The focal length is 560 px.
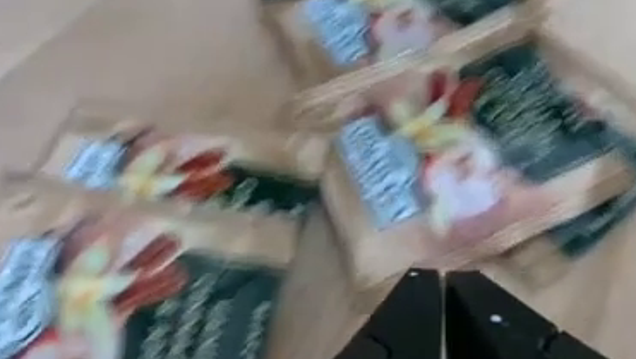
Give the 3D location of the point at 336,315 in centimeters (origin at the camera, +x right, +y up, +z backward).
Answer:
(0.5, -3.2, -13.1)

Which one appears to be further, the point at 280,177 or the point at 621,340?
the point at 280,177

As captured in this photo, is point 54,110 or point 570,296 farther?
point 54,110

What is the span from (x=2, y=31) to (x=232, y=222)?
11.4cm

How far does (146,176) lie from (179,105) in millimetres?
26

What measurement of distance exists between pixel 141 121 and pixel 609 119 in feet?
0.452

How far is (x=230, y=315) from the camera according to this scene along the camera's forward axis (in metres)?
0.129

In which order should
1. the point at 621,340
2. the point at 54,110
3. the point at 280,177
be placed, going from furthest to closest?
the point at 54,110 > the point at 280,177 > the point at 621,340

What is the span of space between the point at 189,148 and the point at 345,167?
0.044m

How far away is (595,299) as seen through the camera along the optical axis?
0.127 meters

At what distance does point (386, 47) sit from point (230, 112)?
0.053 meters

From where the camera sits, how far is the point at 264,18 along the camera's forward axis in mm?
189

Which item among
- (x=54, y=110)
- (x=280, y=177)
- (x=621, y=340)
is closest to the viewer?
(x=621, y=340)

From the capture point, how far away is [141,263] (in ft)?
0.456

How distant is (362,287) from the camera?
0.135m

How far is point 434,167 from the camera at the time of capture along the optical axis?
0.152m

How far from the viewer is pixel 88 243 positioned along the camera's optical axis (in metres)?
0.145

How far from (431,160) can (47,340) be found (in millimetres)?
103

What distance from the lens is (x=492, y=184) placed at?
147mm

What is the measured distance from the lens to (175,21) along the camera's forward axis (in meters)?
0.193

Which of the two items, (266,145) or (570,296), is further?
(266,145)

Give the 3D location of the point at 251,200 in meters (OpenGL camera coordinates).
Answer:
(-0.017, -0.005, -0.148)

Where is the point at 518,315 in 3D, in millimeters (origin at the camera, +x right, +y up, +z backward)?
(29, -20, -78)
